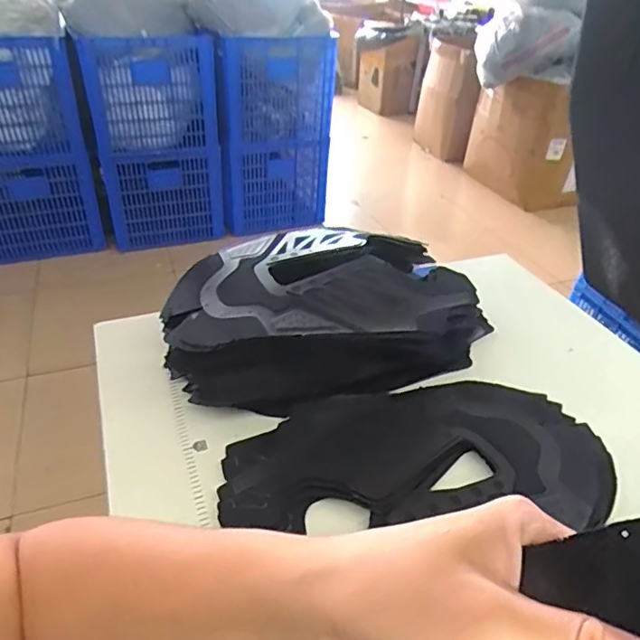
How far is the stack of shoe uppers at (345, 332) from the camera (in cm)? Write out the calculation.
Opposite edges: (164, 363), (475, 292)
Actual size ~ 32.0 cm
Size in pixels = sqrt((475 - 164)**2 + (363 - 292)**2) = 319 px
Focal length ~ 530 px
Depth = focal length * actual size / size in pixels = 530 * 32.0 / 319 = 53.2 cm
